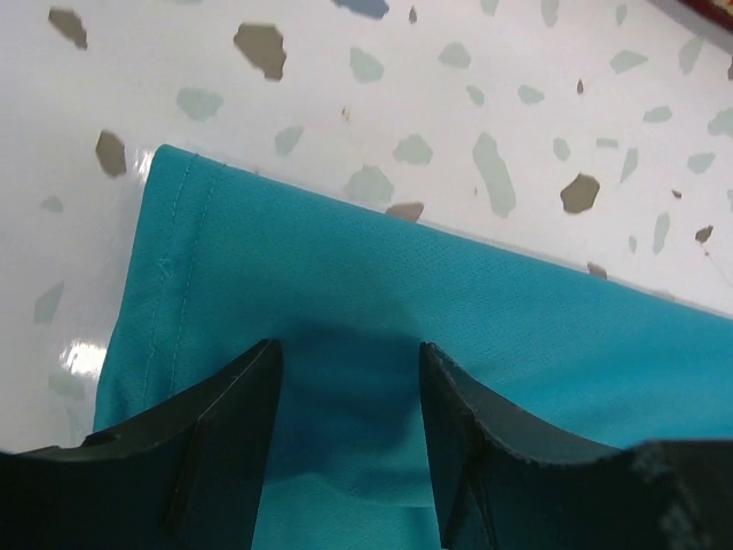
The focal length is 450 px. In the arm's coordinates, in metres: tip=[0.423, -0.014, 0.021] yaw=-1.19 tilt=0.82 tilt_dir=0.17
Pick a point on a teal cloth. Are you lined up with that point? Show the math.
Teal cloth: pixel (245, 258)
Spot straight below the gripper: (346, 349)
Error right in the picture ~ -0.034 m
Error up in the picture ~ 0.031 m
Picture right, in the arm's axes = (cos(yaw), sin(yaw)) = (cos(-1.19), sin(-1.19)) = (0.372, -0.928)
Picture up, in the arm's axes = (-sin(yaw), cos(yaw)) = (0.928, 0.372)
Move = error right * picture right + error up * picture up = -0.034 * (0.372, -0.928) + 0.031 * (0.928, 0.372) = (0.016, 0.043) m
Goal = tip + move = (0.423, -0.014) + (0.016, 0.043) = (0.439, 0.029) m
Length of the move = sqrt(0.016**2 + 0.043**2) = 0.046 m
Lined up (within 0.02 m)? 0.046 >= 0.02, so no
